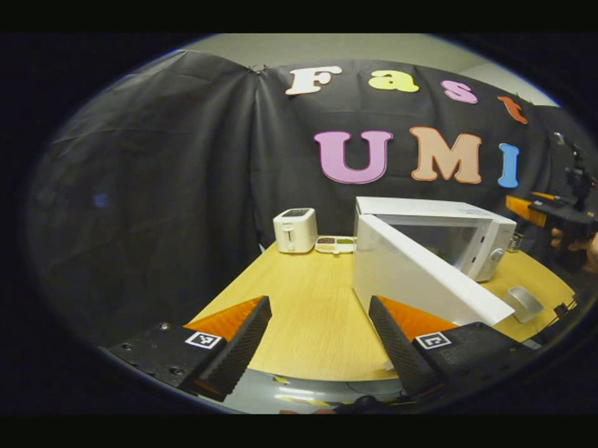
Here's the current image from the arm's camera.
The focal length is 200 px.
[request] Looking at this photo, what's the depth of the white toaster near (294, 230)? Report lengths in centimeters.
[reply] 68.6 centimeters
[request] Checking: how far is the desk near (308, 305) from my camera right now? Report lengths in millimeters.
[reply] 447 millimeters
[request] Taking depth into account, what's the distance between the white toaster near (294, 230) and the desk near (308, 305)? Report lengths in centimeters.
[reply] 31.2 centimeters
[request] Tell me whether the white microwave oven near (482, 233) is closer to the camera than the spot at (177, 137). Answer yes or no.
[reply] Yes
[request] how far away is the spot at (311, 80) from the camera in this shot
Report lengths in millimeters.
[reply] 674 millimeters
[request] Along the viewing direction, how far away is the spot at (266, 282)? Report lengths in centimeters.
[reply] 56.4 centimeters
